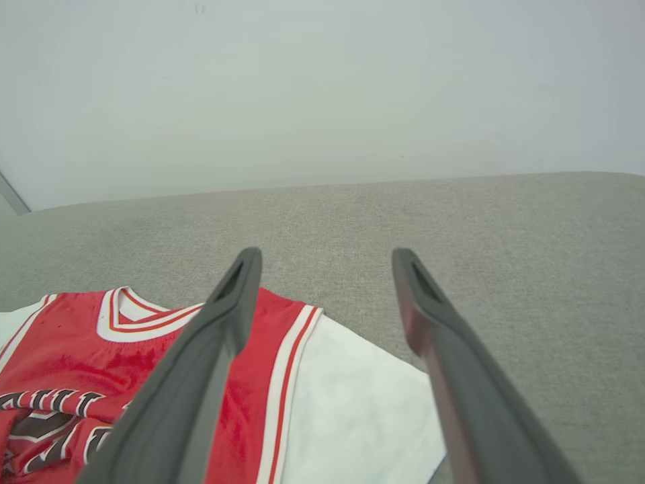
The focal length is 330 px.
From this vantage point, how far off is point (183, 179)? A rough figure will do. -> Approx. 71 cm.
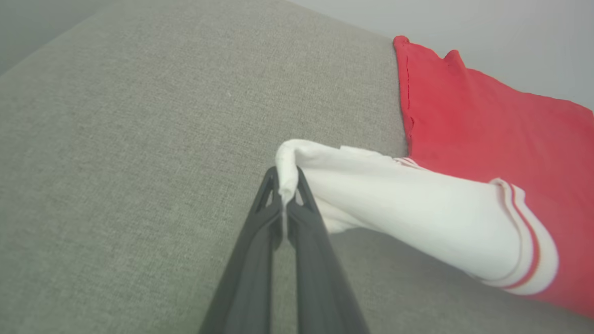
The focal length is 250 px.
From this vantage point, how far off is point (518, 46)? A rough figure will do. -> Approx. 48 cm.
